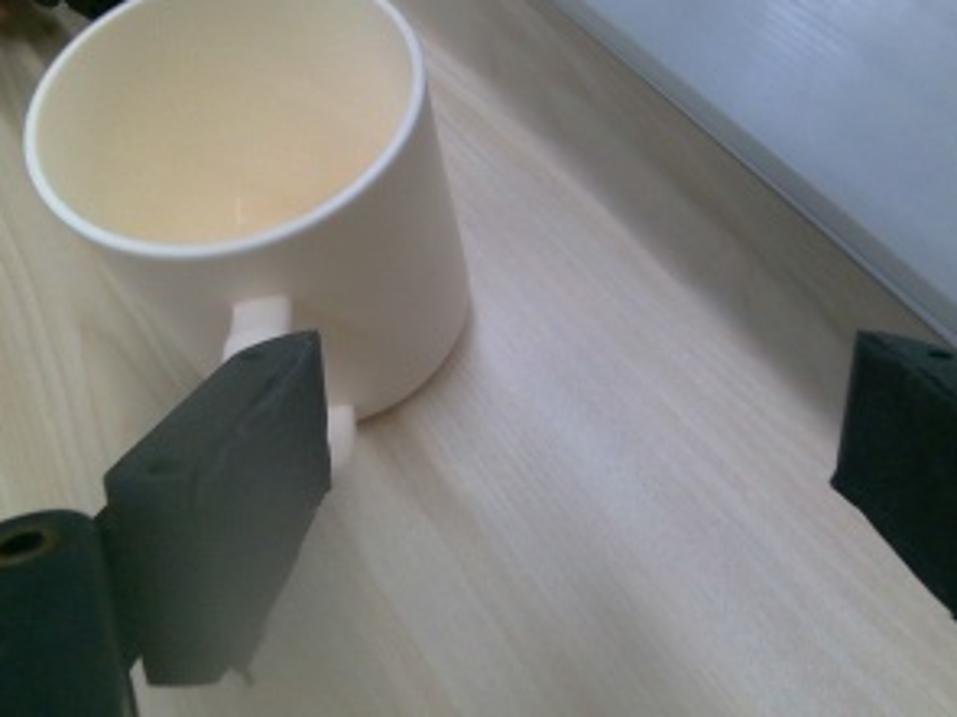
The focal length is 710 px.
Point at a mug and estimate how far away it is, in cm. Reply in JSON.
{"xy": [231, 150], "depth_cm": 19.6}
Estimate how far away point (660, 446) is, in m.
0.198
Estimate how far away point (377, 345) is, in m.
0.170
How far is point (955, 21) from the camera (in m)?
0.255
